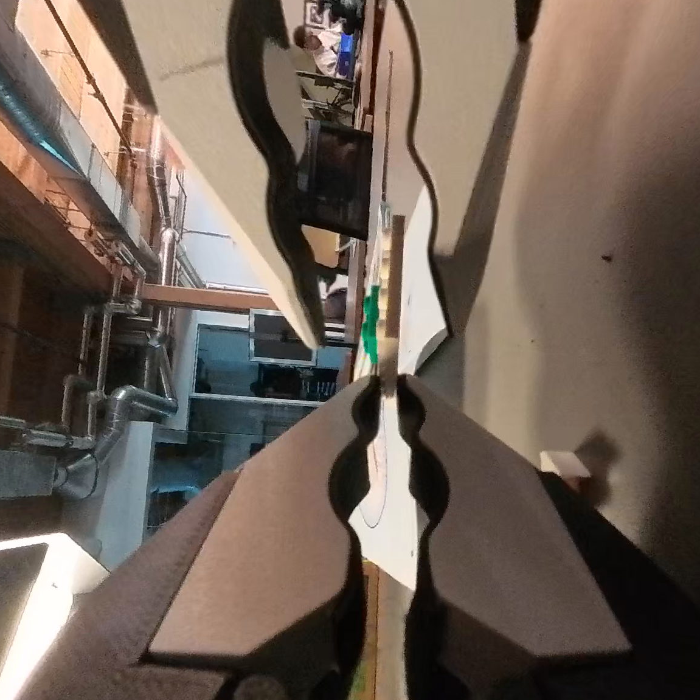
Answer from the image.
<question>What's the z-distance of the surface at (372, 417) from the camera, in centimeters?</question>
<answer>about 12.6 cm</answer>
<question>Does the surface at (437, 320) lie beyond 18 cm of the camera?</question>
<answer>yes</answer>
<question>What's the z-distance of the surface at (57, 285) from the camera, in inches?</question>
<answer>about 197.4 in</answer>
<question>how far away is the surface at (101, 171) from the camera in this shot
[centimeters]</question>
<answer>about 439.9 cm</answer>
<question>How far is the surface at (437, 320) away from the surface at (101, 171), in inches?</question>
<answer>about 188.1 in</answer>
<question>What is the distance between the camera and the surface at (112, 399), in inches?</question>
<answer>about 191.6 in</answer>
